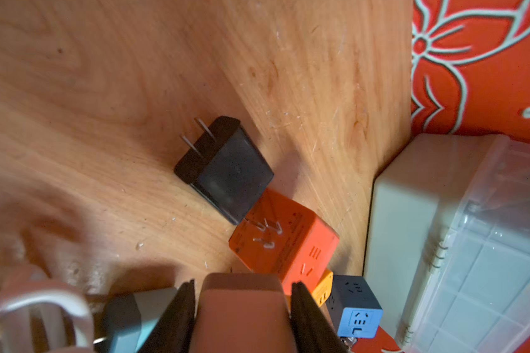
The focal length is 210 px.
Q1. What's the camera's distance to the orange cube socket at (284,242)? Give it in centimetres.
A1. 15.4 cm

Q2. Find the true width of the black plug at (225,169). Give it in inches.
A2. 2.3 in

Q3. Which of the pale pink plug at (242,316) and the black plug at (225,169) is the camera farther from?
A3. the black plug

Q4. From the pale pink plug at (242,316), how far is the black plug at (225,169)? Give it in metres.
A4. 0.074 m

